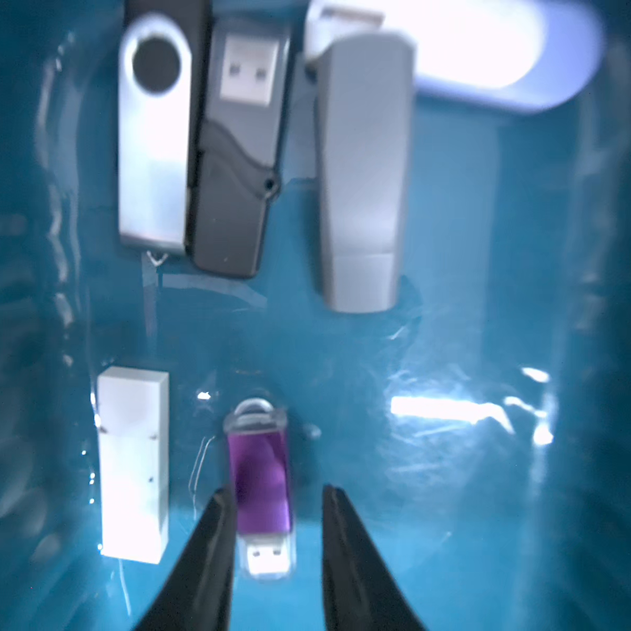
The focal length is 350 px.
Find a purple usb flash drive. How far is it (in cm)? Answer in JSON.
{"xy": [257, 424], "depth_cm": 9.7}
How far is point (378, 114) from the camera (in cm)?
7.2
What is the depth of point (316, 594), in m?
0.112
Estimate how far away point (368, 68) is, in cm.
7.0
